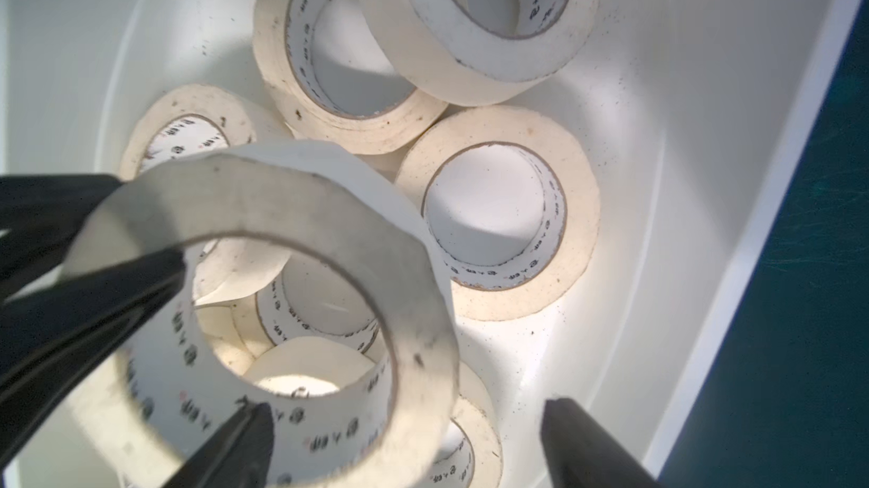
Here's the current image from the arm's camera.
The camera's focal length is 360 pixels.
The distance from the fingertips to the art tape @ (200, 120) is 0.185 meters.
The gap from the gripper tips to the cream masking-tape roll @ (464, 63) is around 0.135 meters.
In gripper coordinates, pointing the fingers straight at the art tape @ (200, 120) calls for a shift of 0.111 meters to the left and 0.052 meters up.
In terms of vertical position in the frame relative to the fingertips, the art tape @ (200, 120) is further up.
